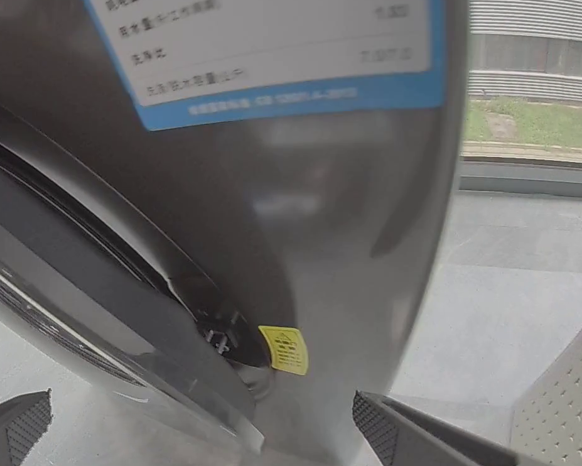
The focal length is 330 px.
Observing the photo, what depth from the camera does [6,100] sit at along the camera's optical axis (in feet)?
0.234

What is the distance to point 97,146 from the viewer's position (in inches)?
3.13

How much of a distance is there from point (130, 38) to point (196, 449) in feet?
2.164

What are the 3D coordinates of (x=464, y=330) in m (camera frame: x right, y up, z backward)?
(0.355, -0.189, -0.635)

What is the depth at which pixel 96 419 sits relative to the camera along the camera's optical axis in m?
0.561

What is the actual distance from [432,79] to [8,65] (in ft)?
0.336

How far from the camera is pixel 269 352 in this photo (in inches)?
6.21

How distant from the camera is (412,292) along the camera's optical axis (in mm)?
98

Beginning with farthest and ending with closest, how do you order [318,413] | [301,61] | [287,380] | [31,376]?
[31,376], [318,413], [287,380], [301,61]

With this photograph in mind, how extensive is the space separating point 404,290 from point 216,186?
62 millimetres

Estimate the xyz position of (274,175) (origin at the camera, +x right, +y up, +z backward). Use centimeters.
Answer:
(-0.4, 1.3, -7.6)

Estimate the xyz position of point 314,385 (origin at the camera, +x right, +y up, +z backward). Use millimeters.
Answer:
(16, -85, -179)

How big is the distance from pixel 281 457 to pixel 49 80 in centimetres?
62.1

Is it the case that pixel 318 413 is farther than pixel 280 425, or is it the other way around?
pixel 280 425

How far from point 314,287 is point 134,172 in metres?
0.067

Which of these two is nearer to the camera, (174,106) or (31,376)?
(174,106)

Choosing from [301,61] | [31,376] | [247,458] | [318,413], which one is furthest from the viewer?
[31,376]

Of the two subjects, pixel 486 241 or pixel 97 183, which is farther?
pixel 486 241

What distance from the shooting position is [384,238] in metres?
0.084

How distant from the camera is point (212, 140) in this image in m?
0.072

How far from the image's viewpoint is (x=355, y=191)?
0.075 meters

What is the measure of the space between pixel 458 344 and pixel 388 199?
2.180 ft

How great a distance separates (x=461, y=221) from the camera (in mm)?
830
